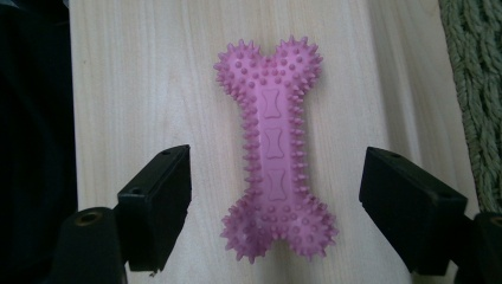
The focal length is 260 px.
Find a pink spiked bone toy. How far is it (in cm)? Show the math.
Position in the image: (277, 212)
Opposite edges: (263, 57), (279, 237)
Span in pixels = √((279 − 263)² + (237 − 57)²) = 181 px
Physical span ≈ 9.3 cm
Depth = focal length × physical span ÷ span in pixels = 260 × 9.3 ÷ 181 = 13.4 cm
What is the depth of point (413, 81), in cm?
15.5
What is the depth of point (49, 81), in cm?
24.7
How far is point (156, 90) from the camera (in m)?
0.169
